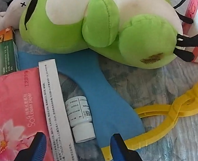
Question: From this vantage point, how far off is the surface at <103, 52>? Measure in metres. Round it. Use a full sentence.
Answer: Looking through the camera, the surface at <103, 52> is about 0.18 m away.

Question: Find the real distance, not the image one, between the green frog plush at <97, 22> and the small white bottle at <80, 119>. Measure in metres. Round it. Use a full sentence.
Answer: The green frog plush at <97, 22> and the small white bottle at <80, 119> are 0.10 m apart.

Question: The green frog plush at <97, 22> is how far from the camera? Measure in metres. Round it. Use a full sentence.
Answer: The camera depth at the green frog plush at <97, 22> is 0.13 m.

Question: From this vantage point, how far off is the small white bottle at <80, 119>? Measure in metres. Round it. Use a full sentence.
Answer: The small white bottle at <80, 119> sits 0.17 m from the camera.

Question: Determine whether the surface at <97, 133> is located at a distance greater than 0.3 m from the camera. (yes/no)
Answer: no

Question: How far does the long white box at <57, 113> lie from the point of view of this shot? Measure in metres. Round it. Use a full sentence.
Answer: The range from the camera to the long white box at <57, 113> is 0.12 m.

